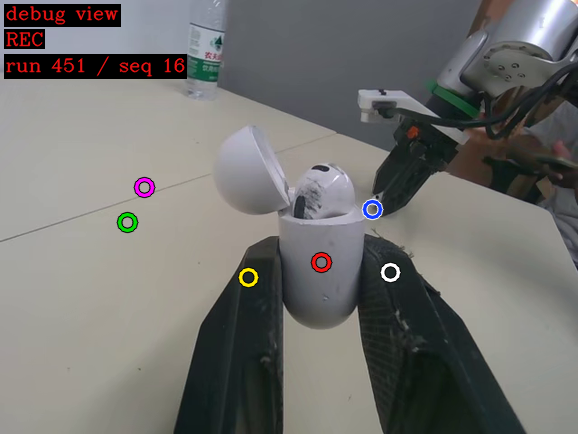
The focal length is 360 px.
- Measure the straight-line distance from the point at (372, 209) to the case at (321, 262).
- About 13.4 inches apart.
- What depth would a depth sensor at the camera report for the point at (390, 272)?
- Looks like 2.8 inches.
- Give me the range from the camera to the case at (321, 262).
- Estimated at 3.1 inches.
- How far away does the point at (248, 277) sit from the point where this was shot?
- Estimated at 2.8 inches.
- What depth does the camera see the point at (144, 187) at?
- Maybe 12.5 inches.
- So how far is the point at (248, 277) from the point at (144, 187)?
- 11.0 inches or so.
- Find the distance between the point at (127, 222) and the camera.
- Looks like 10.6 inches.
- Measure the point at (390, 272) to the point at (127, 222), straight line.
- ~9.6 inches
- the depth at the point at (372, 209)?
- Maybe 15.9 inches.
